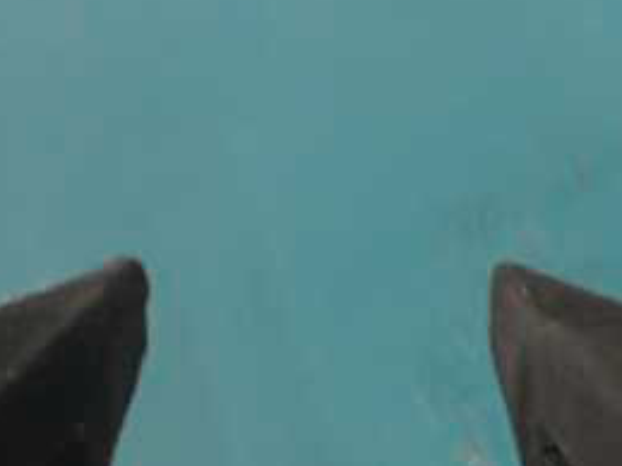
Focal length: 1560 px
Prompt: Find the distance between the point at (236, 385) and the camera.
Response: 0.346 m.

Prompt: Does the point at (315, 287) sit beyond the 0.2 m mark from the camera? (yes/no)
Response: Yes.

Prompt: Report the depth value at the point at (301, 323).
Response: 0.351 m.

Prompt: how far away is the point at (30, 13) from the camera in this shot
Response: 0.415 m.

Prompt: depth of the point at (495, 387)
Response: 0.333 m.

